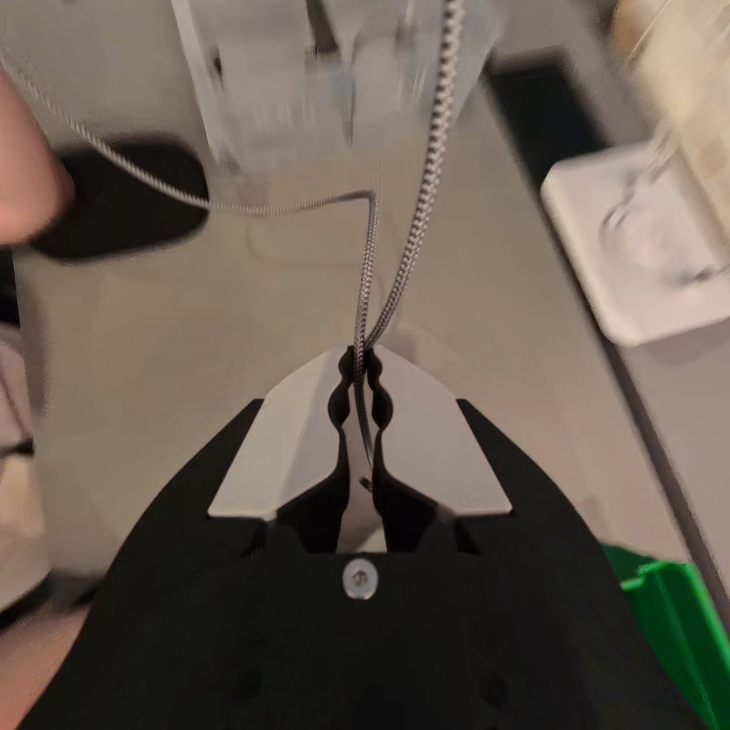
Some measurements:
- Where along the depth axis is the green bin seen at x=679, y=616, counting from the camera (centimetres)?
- Approximately 21.2 centimetres.
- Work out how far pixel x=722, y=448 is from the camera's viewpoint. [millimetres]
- Approximately 317 millimetres.
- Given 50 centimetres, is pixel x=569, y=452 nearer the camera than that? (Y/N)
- Y.
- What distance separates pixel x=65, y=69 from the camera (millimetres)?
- Approximately 368 millimetres.
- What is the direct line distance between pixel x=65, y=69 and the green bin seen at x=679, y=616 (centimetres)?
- Approximately 79.8 centimetres.
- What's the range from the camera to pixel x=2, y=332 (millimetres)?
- Approximately 346 millimetres.
